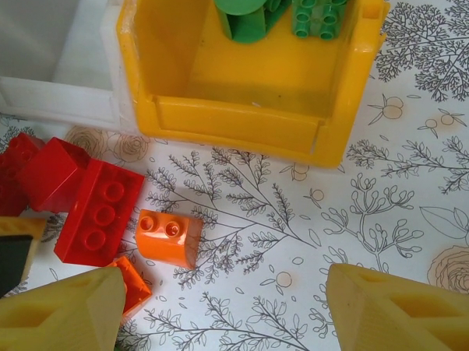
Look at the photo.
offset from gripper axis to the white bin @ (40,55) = Left by 6 in, up by 2 in.
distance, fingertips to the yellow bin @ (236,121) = 4 in.
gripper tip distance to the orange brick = 3 in.
